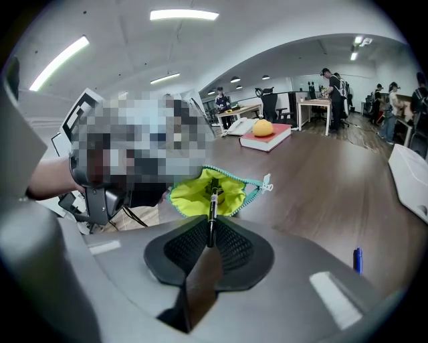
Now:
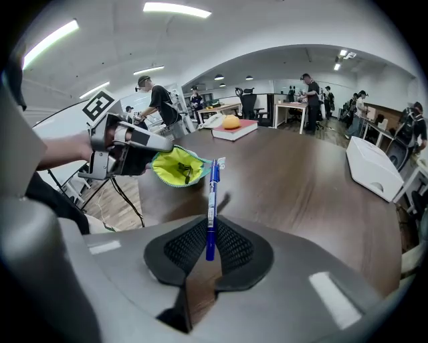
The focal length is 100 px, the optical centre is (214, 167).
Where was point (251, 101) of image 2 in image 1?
[272, 101]
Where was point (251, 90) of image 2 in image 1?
[270, 90]
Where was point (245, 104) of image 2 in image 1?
[266, 105]
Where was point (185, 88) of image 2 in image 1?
[202, 93]
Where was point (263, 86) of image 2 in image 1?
[281, 84]
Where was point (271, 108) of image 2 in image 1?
[293, 107]
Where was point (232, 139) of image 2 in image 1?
[266, 149]
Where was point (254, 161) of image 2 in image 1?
[301, 182]
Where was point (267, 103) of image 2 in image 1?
[289, 102]
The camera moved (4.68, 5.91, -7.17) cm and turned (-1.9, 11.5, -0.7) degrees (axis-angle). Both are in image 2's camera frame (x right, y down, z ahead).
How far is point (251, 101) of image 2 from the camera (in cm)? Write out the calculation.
In image 1: (272, 101)
Lens distortion: too large to triangulate
Depth ≈ 215.0 cm
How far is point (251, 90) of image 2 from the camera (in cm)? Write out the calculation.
In image 1: (270, 90)
Lens distortion: too large to triangulate
Depth ≈ 212.1 cm
